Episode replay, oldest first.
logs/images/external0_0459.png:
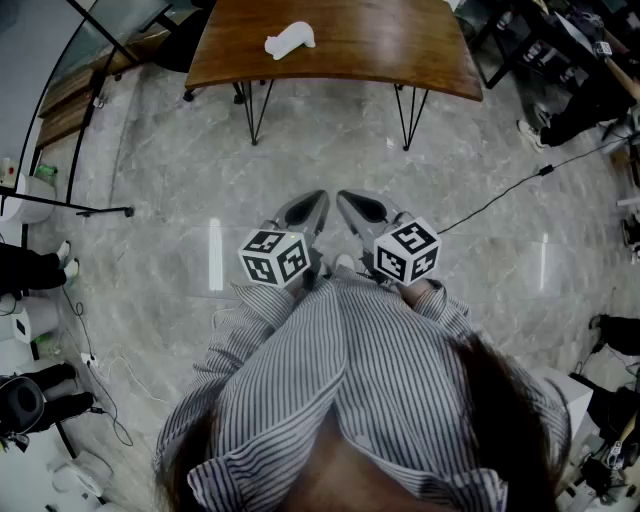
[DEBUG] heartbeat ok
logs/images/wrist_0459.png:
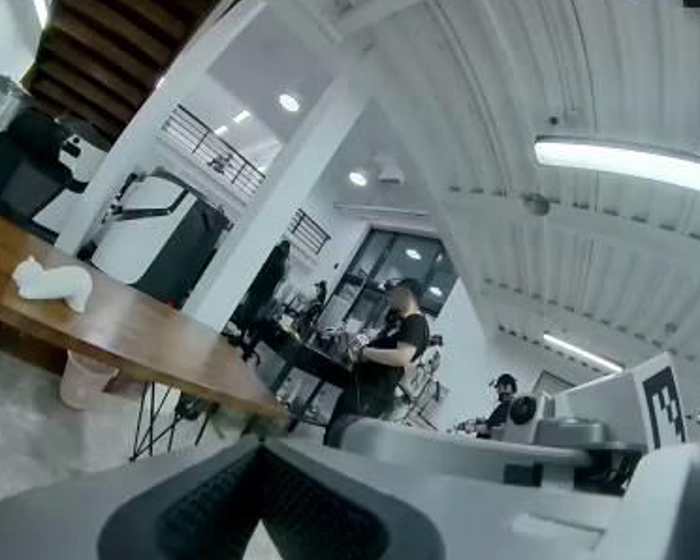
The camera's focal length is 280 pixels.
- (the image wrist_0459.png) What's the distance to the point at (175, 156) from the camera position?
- 5.44 m.
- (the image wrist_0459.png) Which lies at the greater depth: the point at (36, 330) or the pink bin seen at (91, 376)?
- The pink bin seen at (91, 376).
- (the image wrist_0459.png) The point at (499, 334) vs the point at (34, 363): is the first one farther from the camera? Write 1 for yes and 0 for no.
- 1
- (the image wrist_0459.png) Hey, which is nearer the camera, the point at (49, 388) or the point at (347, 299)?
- The point at (49, 388).
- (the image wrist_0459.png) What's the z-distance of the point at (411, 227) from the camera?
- 7.91 m.
